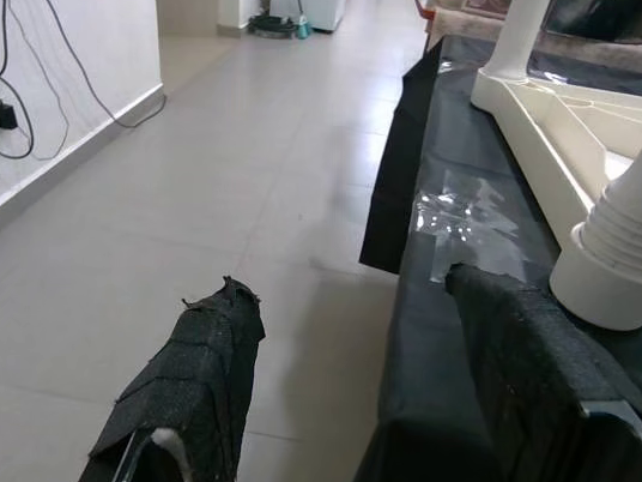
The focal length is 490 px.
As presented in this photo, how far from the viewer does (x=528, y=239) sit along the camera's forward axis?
0.30 m

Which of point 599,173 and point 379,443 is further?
point 599,173

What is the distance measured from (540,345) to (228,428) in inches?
1.93

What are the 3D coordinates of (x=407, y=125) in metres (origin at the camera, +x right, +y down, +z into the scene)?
(0.168, -0.224, 0.930)

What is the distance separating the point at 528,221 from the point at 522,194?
39 mm

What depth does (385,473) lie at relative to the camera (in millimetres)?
181

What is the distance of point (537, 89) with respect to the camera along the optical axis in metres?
0.48

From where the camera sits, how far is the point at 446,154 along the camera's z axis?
403 mm

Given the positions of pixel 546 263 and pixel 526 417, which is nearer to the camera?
pixel 526 417

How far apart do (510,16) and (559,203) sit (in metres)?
0.27

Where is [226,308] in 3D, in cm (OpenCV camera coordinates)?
(-1.7, 1.2, 8.8)

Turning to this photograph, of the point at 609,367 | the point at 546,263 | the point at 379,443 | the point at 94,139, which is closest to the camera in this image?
the point at 609,367

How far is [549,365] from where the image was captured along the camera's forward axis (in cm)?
6.6

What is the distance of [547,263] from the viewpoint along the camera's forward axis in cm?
28.3

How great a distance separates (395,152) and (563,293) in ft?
2.50

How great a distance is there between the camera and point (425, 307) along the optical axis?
236 mm

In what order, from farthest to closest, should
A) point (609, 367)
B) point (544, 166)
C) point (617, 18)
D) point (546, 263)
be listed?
point (617, 18) > point (544, 166) > point (546, 263) > point (609, 367)

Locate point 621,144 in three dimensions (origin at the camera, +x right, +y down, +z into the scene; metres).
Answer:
(0.279, -0.090, 0.441)

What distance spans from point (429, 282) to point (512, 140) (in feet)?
0.76

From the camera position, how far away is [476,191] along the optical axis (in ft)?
1.16

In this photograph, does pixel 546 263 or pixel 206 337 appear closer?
pixel 206 337

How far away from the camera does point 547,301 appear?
7.9 centimetres
